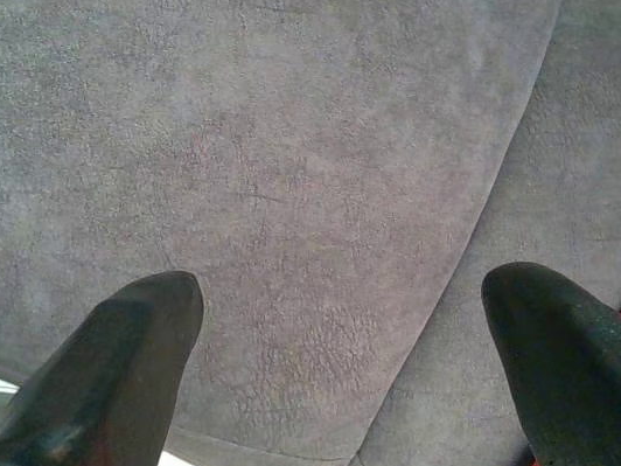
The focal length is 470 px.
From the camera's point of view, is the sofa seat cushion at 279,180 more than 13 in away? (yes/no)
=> no
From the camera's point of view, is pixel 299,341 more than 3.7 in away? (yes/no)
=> yes
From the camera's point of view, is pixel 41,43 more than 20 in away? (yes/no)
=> no
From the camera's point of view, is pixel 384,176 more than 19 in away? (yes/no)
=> no
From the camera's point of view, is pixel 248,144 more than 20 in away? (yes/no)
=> no
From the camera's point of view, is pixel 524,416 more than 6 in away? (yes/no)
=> no
